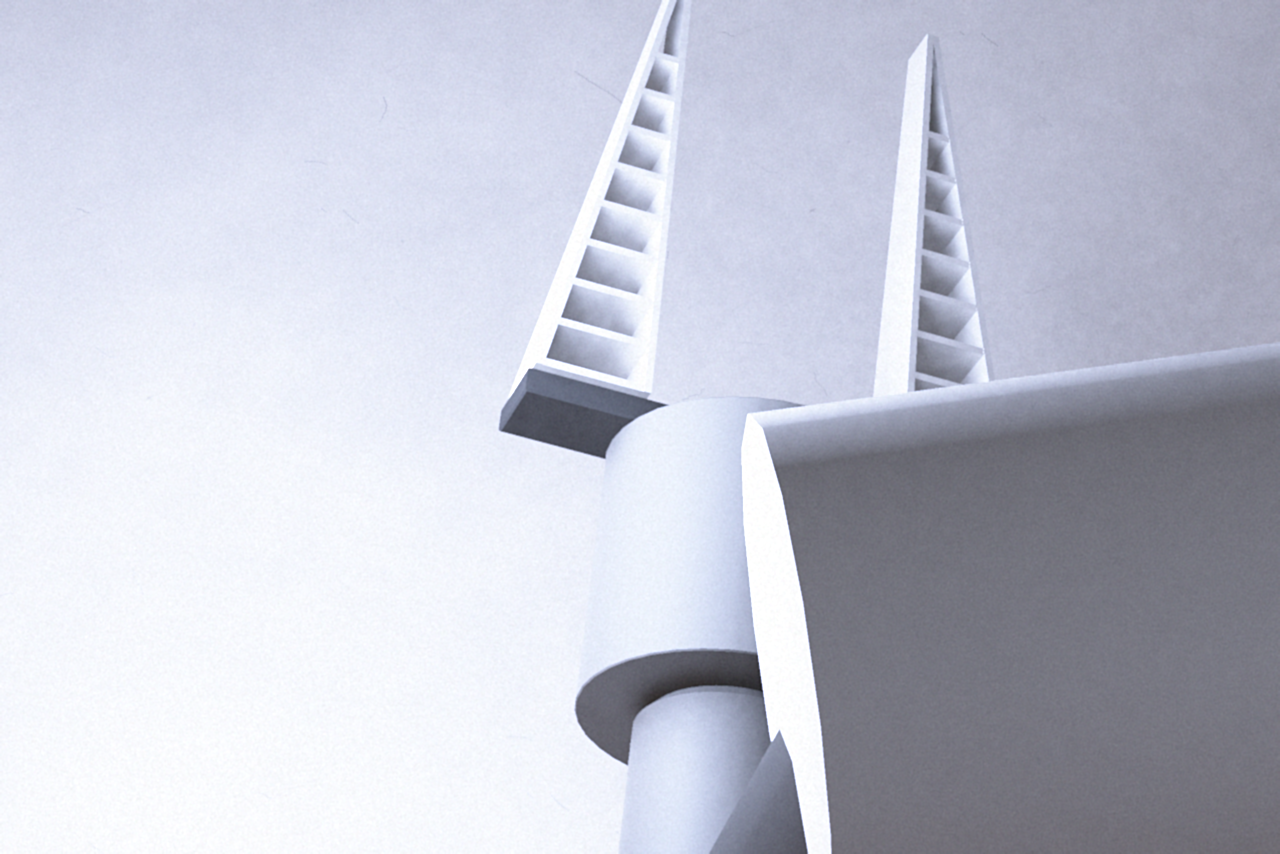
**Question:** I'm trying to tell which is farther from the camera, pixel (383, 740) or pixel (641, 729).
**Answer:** Pixel (383, 740)

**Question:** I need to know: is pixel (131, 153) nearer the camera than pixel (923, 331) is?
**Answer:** No

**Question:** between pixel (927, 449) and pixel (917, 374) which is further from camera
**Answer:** Pixel (917, 374)

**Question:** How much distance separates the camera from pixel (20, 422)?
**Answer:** 1029 mm

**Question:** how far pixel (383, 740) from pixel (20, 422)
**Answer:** 141 mm

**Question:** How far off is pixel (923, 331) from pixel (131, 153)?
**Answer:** 302 mm

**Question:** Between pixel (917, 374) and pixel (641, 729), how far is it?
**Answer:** 111 mm

